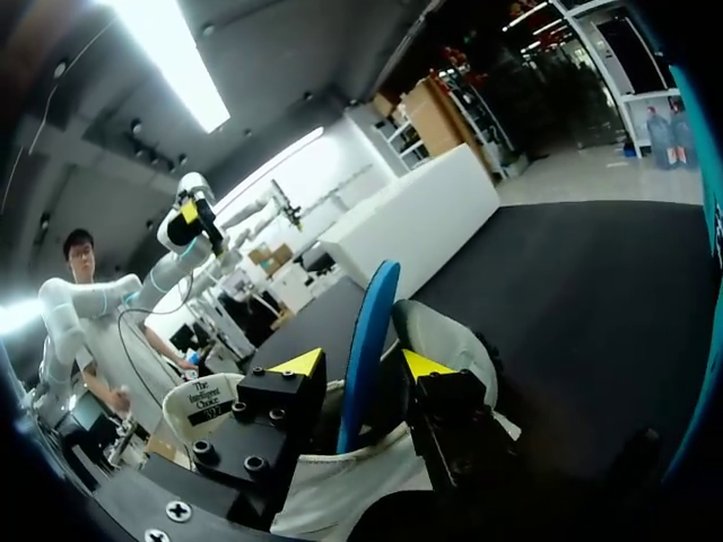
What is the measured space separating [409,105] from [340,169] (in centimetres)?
198.1

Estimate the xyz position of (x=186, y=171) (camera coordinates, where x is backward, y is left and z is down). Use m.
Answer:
(-3.269, 3.207, -1.732)

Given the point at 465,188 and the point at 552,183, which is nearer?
the point at 465,188

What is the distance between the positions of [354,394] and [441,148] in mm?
3537

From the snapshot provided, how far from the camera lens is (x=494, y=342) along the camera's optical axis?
19.6cm

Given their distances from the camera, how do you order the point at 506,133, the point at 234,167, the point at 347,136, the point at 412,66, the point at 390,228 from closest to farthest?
1. the point at 390,228
2. the point at 506,133
3. the point at 412,66
4. the point at 234,167
5. the point at 347,136

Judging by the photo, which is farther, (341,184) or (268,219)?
(341,184)

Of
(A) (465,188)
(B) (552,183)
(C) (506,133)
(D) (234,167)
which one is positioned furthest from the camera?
(D) (234,167)

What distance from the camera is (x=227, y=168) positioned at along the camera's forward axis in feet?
13.186

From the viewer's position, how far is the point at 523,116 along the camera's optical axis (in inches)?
100.90

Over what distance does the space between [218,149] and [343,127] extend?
101.65 inches

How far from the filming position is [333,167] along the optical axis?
446.0 cm

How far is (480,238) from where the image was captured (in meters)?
0.373

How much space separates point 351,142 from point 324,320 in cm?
475.3

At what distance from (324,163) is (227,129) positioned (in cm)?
204.6

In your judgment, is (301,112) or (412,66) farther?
(301,112)

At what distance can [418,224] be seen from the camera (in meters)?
0.358

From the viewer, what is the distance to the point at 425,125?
2959 mm

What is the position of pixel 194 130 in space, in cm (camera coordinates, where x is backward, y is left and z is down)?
(-253.9, 253.9, -205.4)

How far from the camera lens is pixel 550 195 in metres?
1.610

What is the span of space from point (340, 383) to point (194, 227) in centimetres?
45.4

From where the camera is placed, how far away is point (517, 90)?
2.434m

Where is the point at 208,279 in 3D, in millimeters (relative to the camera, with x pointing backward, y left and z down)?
(-1640, 1235, 112)
